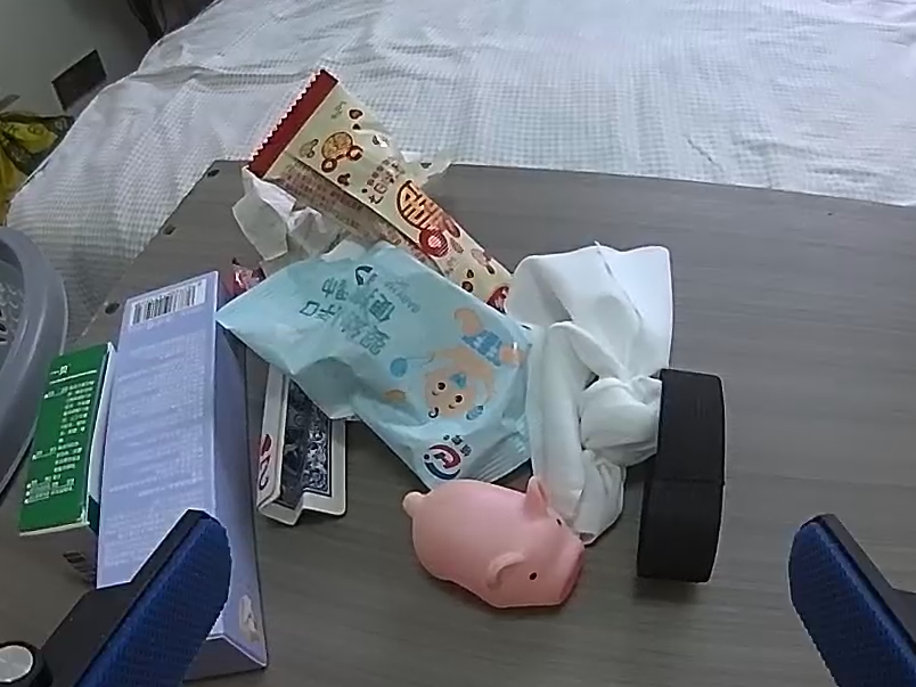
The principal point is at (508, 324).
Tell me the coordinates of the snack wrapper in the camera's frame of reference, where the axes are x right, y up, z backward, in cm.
(-4.7, 4.6, -23.4)

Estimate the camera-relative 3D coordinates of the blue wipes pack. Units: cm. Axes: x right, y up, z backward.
(-3.5, -1.5, -21.3)

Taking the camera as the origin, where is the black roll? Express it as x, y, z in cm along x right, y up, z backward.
(4.6, -4.0, -18.0)

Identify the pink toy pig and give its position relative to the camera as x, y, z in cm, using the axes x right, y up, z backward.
(-0.3, -5.9, -17.6)

